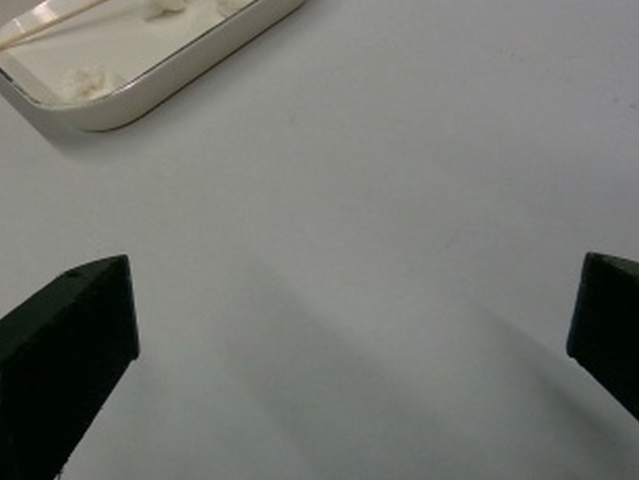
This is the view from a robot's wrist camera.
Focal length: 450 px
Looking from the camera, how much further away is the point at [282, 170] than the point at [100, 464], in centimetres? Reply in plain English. The point at [282, 170] is farther from the camera than the point at [100, 464] by 4.8 centimeters.
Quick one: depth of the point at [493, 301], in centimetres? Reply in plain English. The distance between the lens and the point at [493, 301] is 12.0 centimeters.
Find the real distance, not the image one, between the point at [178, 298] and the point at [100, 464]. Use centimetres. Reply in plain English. A straight line from the point at [178, 298] to the point at [100, 464] would be 4.6 centimeters long.
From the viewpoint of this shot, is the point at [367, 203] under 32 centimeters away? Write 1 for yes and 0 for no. 1
